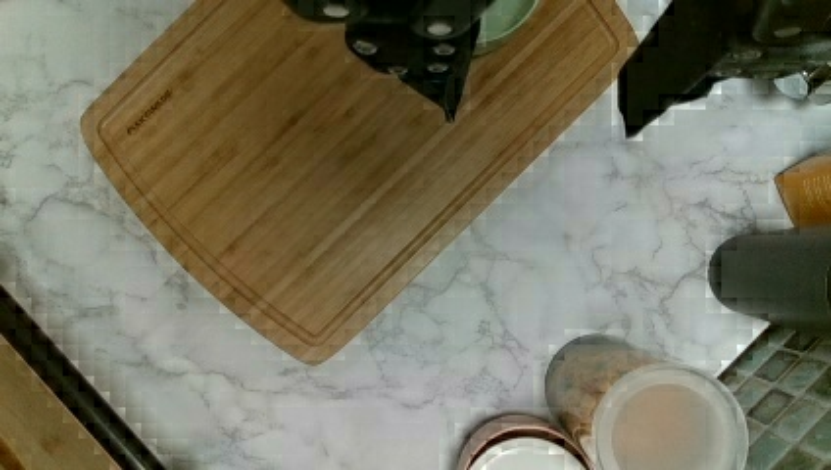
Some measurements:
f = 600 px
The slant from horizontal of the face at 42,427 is 86°.
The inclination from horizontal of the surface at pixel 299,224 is 2°.
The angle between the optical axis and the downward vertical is 1°.
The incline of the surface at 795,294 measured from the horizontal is 88°.
